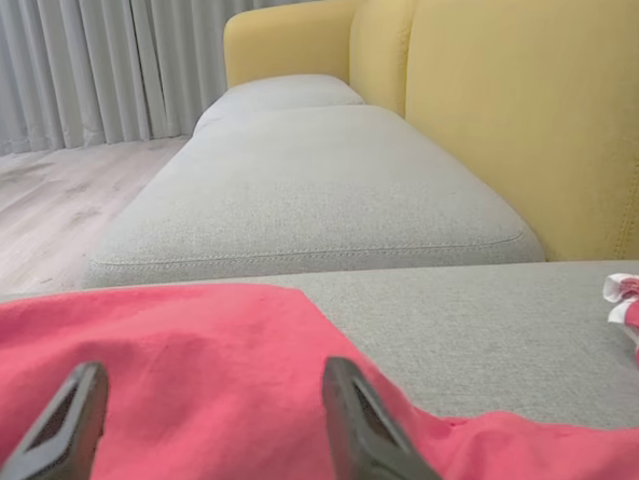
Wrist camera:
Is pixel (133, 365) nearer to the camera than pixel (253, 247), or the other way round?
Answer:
pixel (133, 365)
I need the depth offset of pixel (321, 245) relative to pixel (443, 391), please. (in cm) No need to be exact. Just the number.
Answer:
34
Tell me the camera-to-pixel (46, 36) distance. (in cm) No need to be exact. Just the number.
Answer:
341
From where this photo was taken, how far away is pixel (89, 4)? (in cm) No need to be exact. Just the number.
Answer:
339
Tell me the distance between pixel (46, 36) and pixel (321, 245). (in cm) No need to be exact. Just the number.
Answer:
356
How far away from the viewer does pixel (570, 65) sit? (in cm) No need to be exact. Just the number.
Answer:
68
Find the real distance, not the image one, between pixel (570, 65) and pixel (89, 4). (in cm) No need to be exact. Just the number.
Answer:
346
